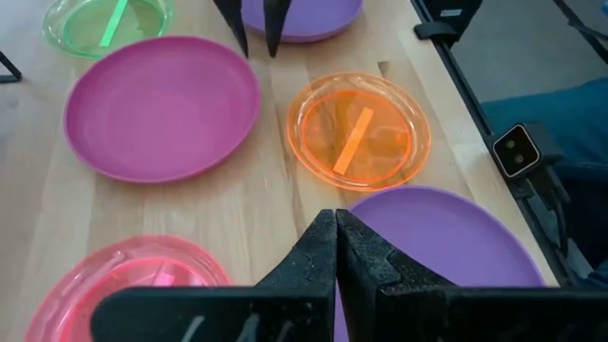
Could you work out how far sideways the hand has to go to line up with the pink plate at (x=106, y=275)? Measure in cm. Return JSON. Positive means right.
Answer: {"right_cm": -17.9}
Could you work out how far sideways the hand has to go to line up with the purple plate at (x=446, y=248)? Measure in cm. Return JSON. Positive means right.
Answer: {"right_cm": 12.0}
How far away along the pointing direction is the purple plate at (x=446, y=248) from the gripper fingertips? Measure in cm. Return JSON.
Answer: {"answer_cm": 14.8}
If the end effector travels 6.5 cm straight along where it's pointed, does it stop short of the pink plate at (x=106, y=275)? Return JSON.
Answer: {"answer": true}
